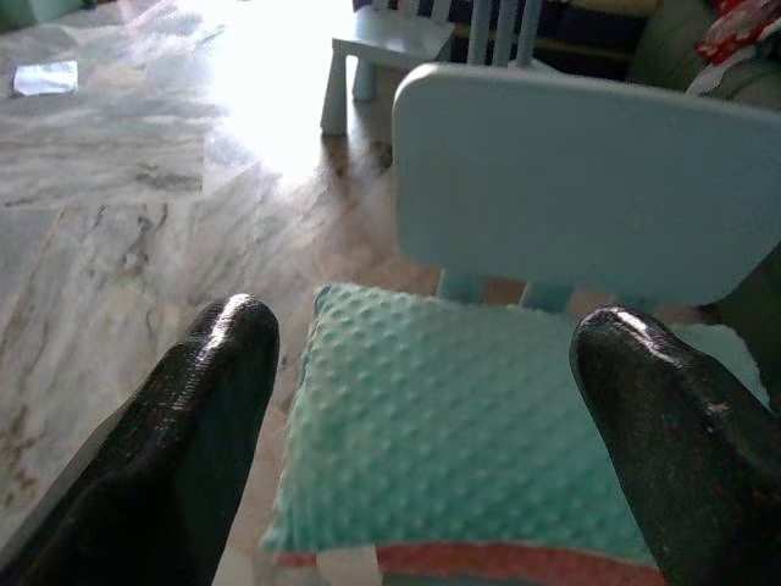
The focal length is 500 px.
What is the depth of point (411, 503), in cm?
37.5
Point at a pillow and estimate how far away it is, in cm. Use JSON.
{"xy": [441, 426], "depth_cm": 39.2}
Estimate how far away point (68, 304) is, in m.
1.010
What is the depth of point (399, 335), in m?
0.445
